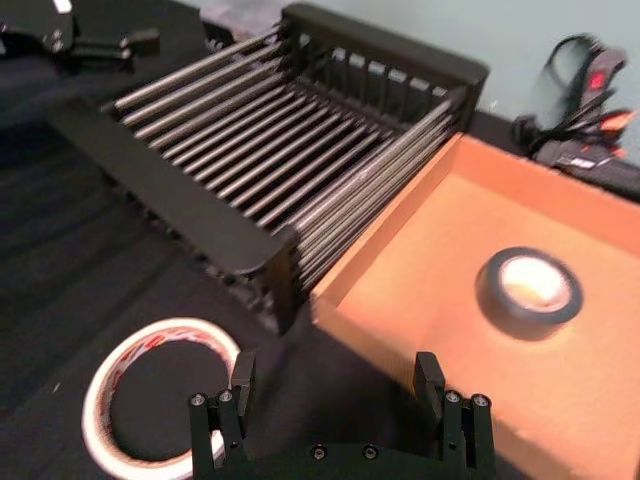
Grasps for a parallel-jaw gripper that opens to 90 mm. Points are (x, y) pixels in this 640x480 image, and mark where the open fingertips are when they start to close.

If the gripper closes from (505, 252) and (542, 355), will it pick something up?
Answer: Yes

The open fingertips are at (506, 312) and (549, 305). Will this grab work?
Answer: No

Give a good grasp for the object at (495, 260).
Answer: [[468, 266], [582, 337]]

